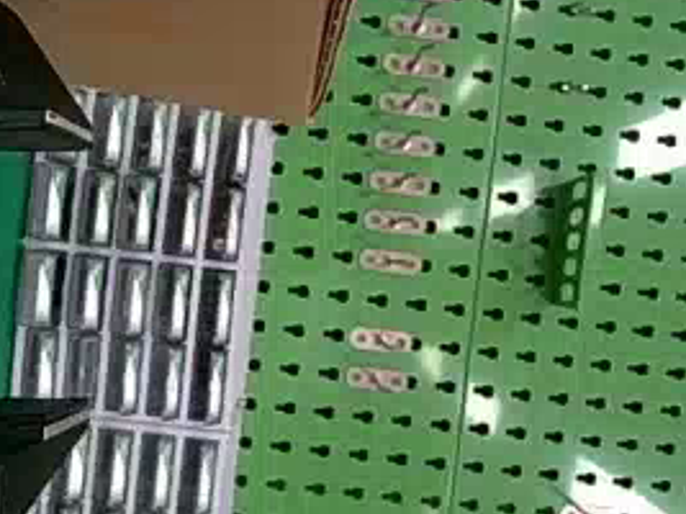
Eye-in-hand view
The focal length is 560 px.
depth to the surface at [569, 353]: 0.69 metres.
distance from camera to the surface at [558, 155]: 0.70 metres.
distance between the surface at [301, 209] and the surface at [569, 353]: 0.37 metres.
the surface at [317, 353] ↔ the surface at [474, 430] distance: 0.22 metres.
